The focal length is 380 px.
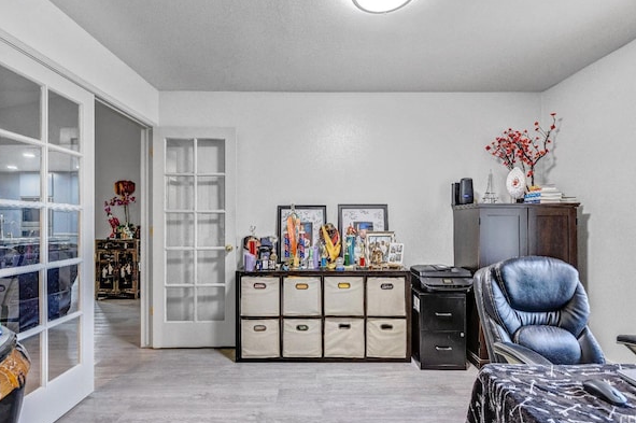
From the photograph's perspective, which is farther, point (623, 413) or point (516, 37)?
point (516, 37)

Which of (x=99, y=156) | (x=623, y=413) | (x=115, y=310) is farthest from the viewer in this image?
(x=99, y=156)

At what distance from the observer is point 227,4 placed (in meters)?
2.32

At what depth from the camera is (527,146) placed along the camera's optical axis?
3.86m

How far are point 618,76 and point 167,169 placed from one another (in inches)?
159

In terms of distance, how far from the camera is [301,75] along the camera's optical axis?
3487 mm

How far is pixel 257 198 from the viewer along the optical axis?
12.9 feet

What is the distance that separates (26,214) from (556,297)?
2.91m

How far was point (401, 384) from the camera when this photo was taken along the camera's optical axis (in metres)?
2.93

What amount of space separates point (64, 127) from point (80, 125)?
16 cm

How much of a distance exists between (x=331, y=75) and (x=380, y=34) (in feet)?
2.76

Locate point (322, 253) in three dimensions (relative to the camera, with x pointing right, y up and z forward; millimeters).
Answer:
(43, -417, 3752)

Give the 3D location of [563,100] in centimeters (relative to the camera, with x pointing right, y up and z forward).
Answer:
(236, 106, 366)

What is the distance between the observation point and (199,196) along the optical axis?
390 centimetres

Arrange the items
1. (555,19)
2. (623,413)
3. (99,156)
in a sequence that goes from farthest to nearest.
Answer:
(99,156), (555,19), (623,413)

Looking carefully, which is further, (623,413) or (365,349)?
(365,349)

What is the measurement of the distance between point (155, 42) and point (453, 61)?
2363mm

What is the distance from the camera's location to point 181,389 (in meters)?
2.85

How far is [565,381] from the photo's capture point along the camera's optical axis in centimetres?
120

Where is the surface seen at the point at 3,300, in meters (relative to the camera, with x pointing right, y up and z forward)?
(-1.68, -0.48, 2.01)

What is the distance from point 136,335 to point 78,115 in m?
2.60

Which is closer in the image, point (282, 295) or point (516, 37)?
point (516, 37)

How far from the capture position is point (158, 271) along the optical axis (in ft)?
12.4
